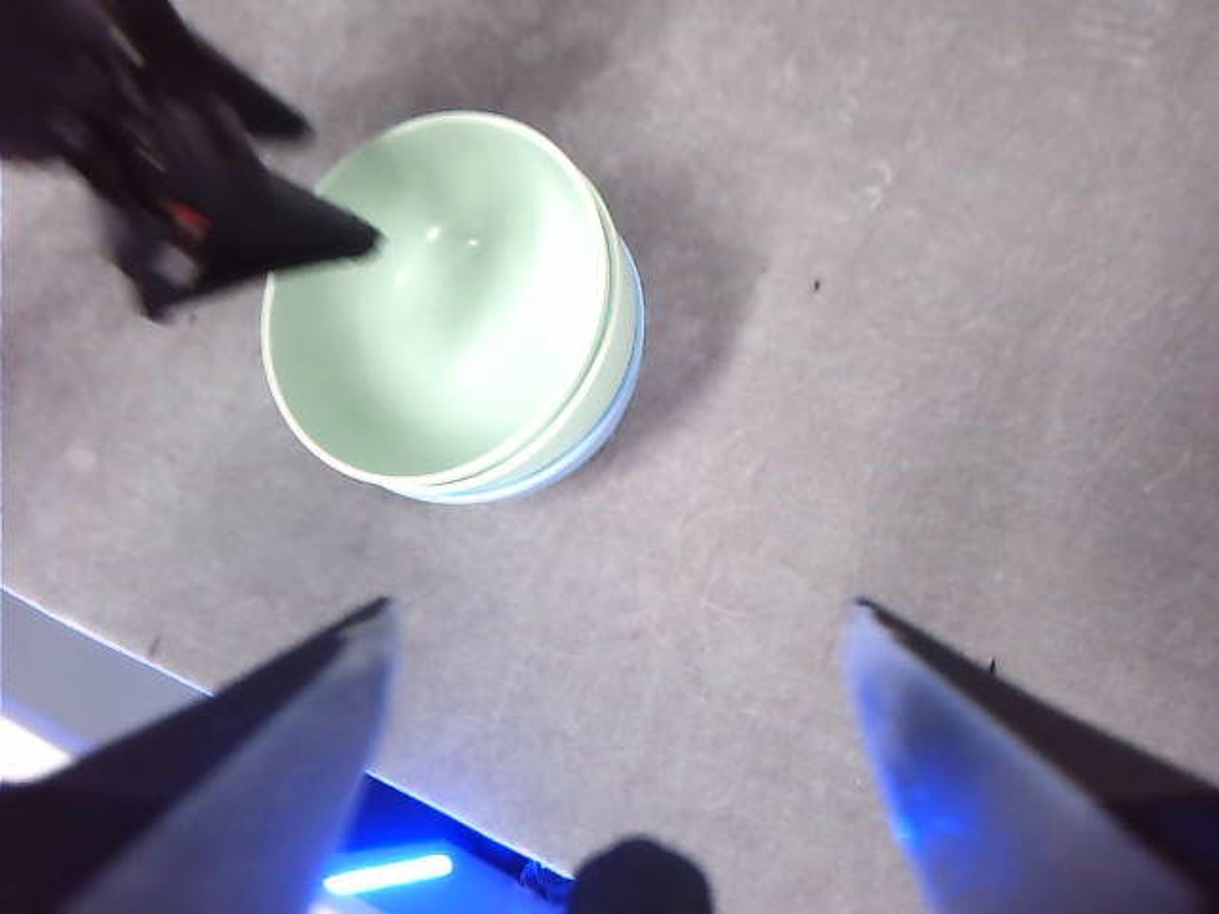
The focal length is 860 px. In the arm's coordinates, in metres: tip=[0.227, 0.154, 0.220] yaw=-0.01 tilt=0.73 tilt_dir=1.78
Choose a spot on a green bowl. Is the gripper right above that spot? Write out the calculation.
Green bowl: at (425, 357)
Spot straight below the gripper: (722, 701)
Gap right in the image ≈ -0.120 m
Gap up in the image ≈ 0.140 m
Image right, in the arm's axes = (cos(yaw), sin(yaw)) = (cos(-0.01), sin(-0.01)) = (1.000, -0.010)
Image up, in the arm's axes = (-sin(yaw), cos(yaw)) = (0.010, 1.000)
Move = gap right * image right + gap up * image up = -0.120 * (1.000, -0.010) + 0.140 * (0.010, 1.000) = (-0.119, 0.141) m
New position = tip + move = (0.227, 0.154) + (-0.119, 0.141) = (0.108, 0.295) m
Distance to move = sqrt((-0.119)^2 + 0.141^2) = 0.185 m
Lined up (within 0.02 m)? 0.185 >= 0.02, so no
